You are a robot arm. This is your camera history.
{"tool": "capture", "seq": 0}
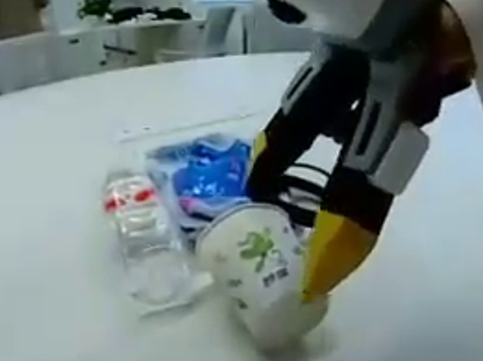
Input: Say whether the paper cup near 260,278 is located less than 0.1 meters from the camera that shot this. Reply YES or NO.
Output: NO
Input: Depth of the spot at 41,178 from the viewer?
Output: Around 0.455 meters.
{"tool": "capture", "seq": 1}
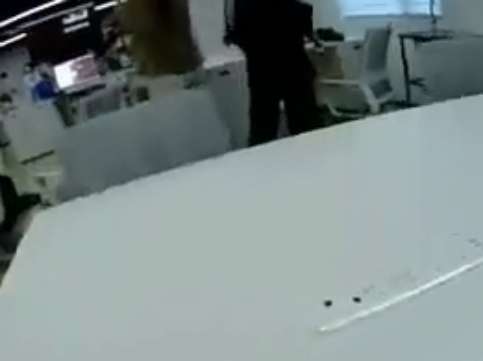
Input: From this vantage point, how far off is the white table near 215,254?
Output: 0.552 meters from the camera.
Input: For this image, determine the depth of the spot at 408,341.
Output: Roughly 0.338 meters.
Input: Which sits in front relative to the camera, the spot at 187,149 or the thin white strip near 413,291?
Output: Should be the thin white strip near 413,291.
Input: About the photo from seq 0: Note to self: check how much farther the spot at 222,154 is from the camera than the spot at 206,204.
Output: It's 0.081 meters deeper.
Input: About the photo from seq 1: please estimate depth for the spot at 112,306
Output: Estimated at 0.478 meters.
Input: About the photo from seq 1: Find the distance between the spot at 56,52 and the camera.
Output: 2.830 meters or so.
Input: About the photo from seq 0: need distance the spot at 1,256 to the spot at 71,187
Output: I get 0.140 meters.
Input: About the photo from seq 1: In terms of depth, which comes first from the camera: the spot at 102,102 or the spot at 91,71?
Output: the spot at 102,102
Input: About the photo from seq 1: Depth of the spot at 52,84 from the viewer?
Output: It's 2.923 meters away.
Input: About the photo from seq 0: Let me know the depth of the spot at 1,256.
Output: It's about 0.311 meters away.
